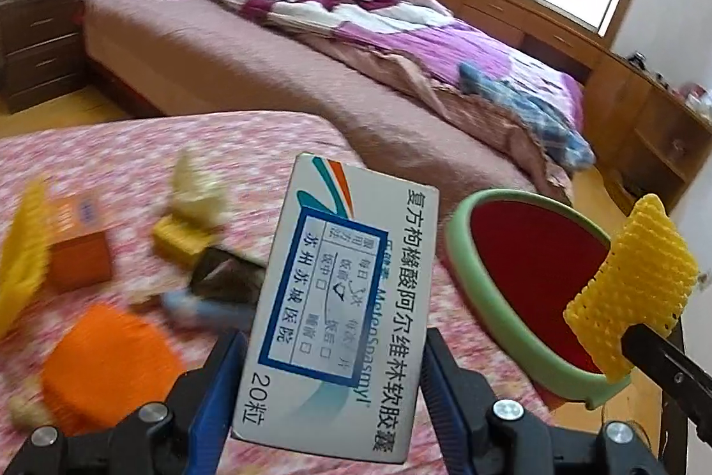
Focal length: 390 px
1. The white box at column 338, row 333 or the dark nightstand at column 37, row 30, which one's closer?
white box
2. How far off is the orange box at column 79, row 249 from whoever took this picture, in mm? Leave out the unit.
204
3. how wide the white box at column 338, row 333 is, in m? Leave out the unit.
0.048
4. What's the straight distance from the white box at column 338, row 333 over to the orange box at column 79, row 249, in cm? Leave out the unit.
18.9
